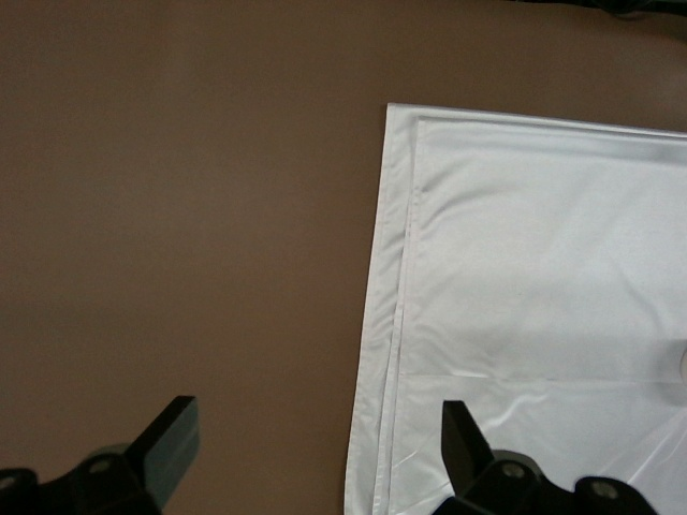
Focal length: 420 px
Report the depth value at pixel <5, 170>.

567 millimeters.

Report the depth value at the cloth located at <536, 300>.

581 millimeters.

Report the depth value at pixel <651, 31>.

562 millimeters.

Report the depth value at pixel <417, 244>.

575 millimeters.

